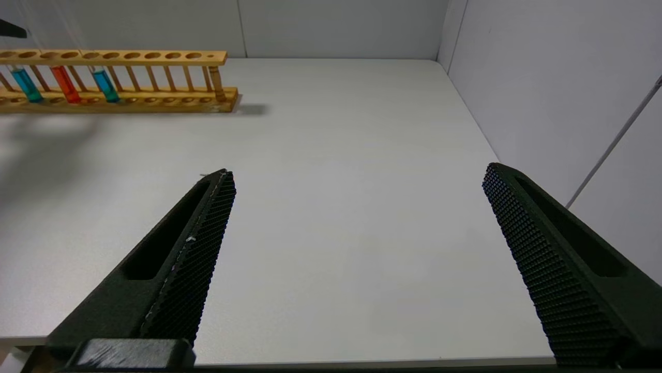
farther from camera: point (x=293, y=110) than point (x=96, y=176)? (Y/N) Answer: Y
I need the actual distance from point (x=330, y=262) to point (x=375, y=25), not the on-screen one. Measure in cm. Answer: Looks like 59.9cm.
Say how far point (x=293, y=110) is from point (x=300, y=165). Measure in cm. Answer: Looks like 16.4cm.
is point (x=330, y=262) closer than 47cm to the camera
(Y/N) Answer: Y
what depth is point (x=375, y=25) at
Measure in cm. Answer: 73.6cm or so.
